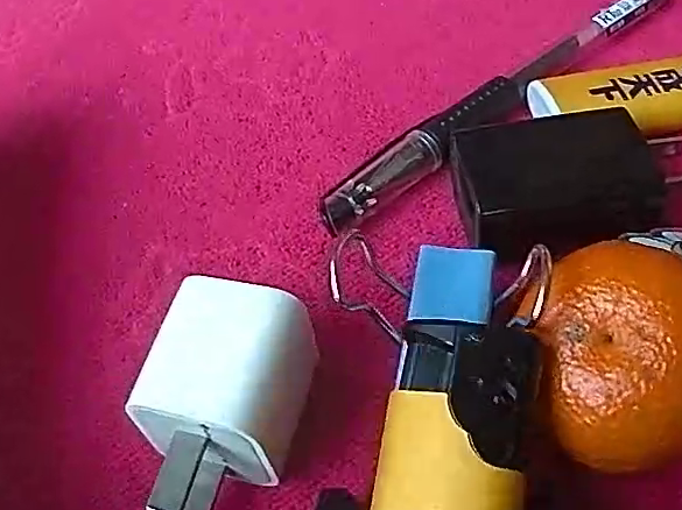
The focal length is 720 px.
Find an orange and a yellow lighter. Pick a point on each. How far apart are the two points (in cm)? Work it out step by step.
Orange: pixel (638, 335), depth ≈ 11.4 cm
Yellow lighter: pixel (450, 483), depth ≈ 10.4 cm
Difference across the image ≈ 3.8 cm
Depth difference = 11.4 - 10.4 = 1.0 cm
Distance = √(difference across the image² + depth difference²) = √(3.8² + 1.0²) = 3.9 cm
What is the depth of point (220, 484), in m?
0.126
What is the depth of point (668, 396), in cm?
11.2
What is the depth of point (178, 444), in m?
0.115
